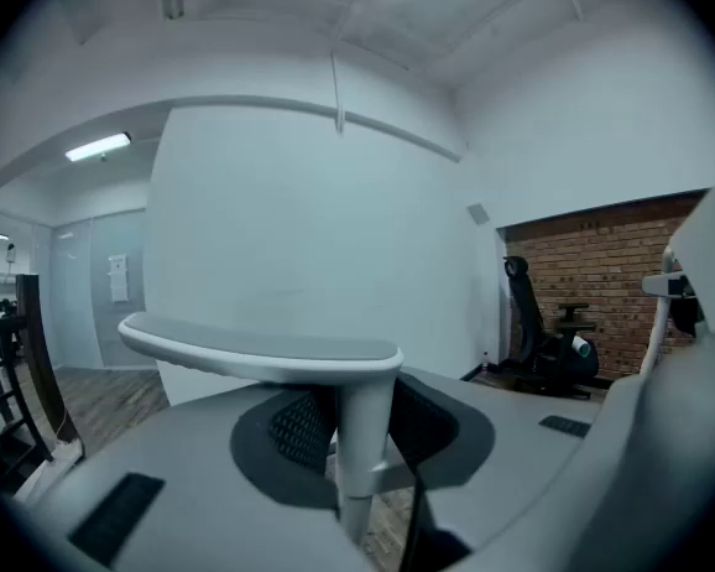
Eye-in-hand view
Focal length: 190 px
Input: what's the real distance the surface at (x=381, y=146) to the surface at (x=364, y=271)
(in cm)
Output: They're about 91.1 centimetres apart.
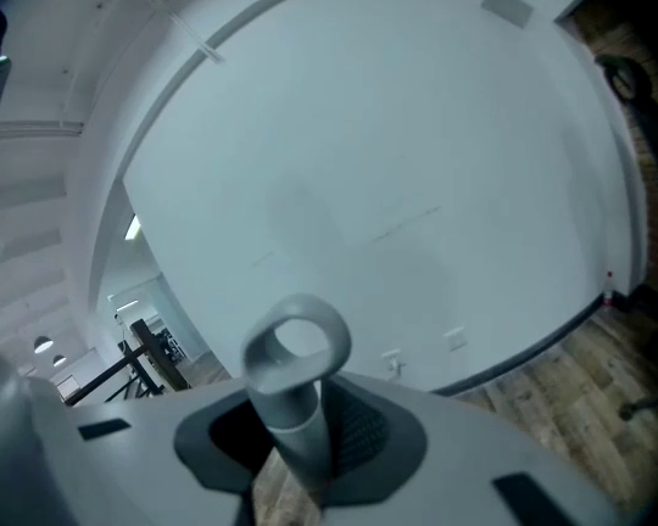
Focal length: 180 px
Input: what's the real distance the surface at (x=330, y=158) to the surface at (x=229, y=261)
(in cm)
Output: They're about 62.3 centimetres apart.
